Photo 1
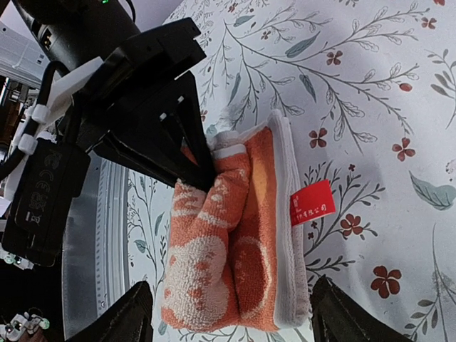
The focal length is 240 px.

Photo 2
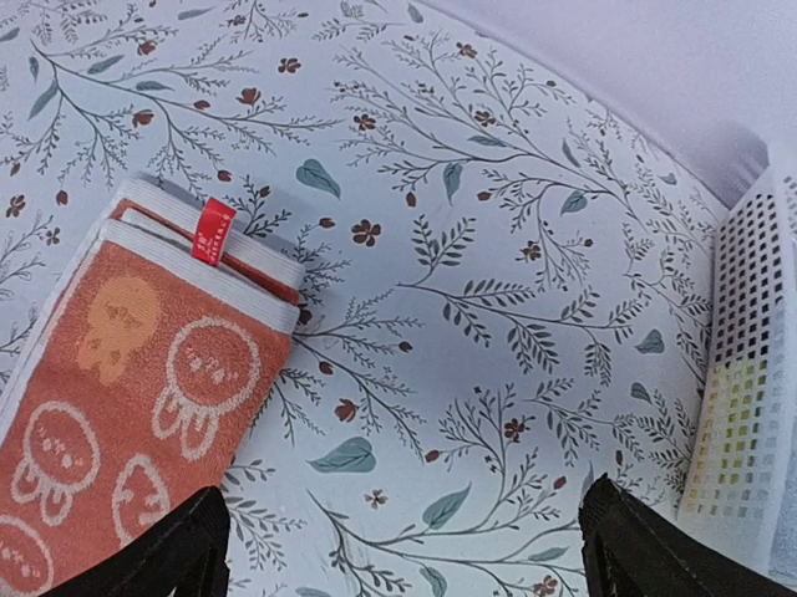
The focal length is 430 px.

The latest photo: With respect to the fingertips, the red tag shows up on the left side of the frame.
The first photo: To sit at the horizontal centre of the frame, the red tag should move left.
